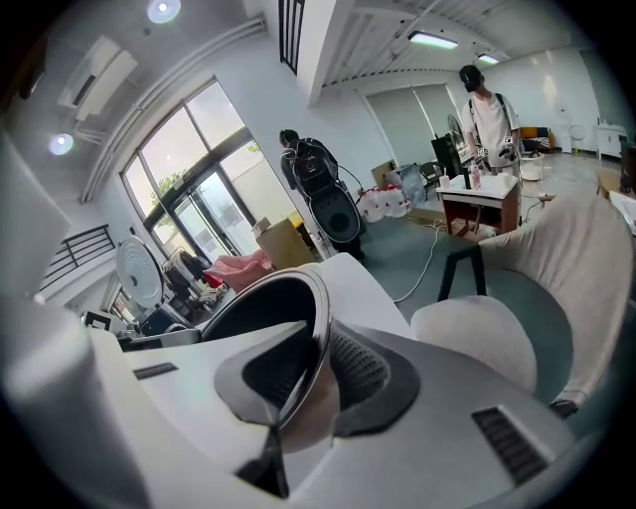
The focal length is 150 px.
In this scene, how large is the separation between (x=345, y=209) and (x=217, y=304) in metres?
3.343

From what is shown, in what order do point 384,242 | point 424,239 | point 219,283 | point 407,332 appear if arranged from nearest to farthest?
point 407,332
point 424,239
point 384,242
point 219,283

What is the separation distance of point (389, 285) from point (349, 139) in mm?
2753

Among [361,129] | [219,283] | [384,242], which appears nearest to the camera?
[384,242]

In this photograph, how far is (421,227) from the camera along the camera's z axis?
5.462ft

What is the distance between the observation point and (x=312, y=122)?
7.574 feet

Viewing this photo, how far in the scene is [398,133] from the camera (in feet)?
8.514

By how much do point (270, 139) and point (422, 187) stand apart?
3.072m

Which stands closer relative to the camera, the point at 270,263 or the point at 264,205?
the point at 270,263

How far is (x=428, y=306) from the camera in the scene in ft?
1.527

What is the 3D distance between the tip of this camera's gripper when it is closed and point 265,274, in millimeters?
1800

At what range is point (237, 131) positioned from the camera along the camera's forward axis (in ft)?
7.632

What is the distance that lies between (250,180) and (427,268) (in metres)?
3.238

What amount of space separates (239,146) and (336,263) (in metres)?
3.298

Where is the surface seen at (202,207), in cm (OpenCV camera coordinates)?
(-252.3, -88.9, 271.7)

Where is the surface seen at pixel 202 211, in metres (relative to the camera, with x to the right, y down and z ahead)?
(-2.533, -0.806, 2.740)

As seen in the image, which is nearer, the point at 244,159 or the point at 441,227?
the point at 441,227

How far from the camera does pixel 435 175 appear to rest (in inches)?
98.38

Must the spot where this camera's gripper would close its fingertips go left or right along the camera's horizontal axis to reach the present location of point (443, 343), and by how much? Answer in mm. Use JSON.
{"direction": "right", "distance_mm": 378}

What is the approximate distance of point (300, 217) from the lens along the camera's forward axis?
300.6cm

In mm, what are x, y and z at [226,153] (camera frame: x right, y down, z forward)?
(-1865, -1907, 2446)

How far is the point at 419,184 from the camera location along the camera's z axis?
99.03 inches

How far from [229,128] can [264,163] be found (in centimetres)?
110.7

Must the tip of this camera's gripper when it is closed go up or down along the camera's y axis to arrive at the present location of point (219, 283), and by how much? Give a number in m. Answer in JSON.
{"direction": "down", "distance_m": 0.730}

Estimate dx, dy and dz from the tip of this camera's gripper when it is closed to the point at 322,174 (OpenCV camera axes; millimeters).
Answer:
(34, -621, 980)

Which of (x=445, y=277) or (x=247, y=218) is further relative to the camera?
(x=247, y=218)

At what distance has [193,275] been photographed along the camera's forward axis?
2.548 metres
